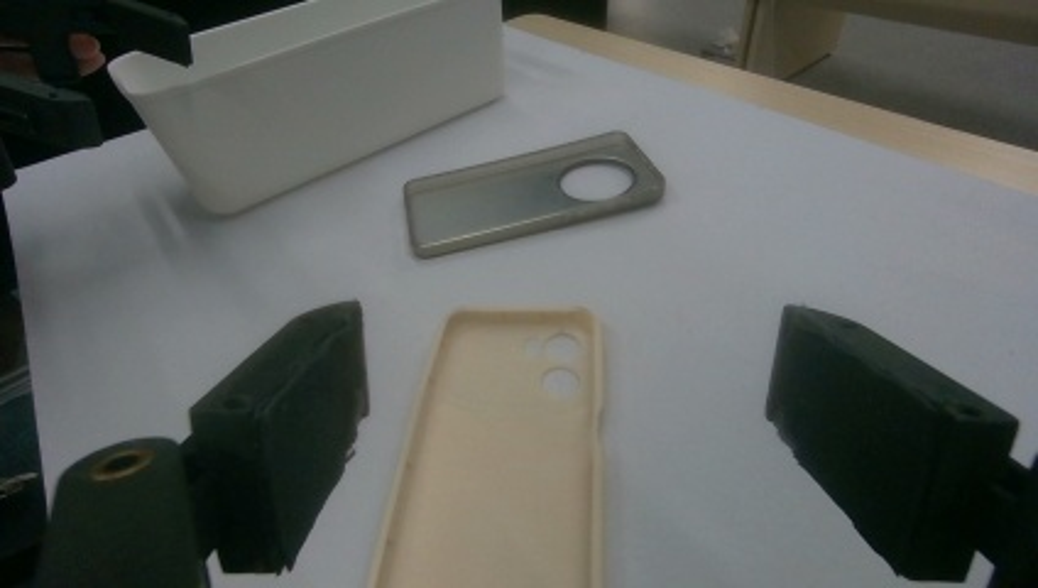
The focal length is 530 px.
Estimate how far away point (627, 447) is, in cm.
22.3
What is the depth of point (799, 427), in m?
0.093
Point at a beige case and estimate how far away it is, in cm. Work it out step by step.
Position in the image: (495, 505)
Edges: (407, 448), (598, 448)
Span in pixels = 598 - 407 = 191 px
Real span ≈ 8.2 cm
Distance from the camera = focal length * real span / span in pixels = 530 * 8.2 / 191 = 22.8 cm
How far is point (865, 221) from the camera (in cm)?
30.9
